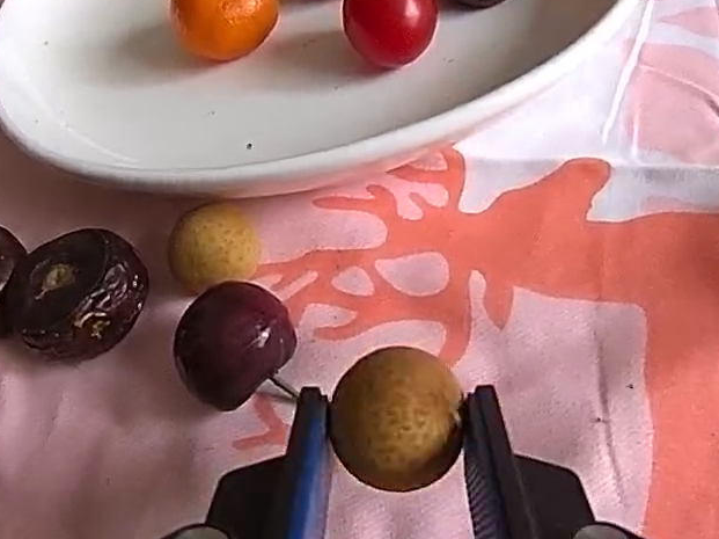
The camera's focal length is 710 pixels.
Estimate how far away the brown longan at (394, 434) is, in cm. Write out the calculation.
Physical span ≈ 2.5 cm
Edges: (392, 491), (399, 345)
Span in pixels = √((399 - 392)² + (491 - 345)²) = 146 px
Distance from the camera = focal length × physical span / span in pixels = 710 × 2.5 / 146 = 12.2 cm
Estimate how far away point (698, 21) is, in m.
0.232
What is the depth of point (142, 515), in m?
0.157
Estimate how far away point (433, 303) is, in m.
0.183
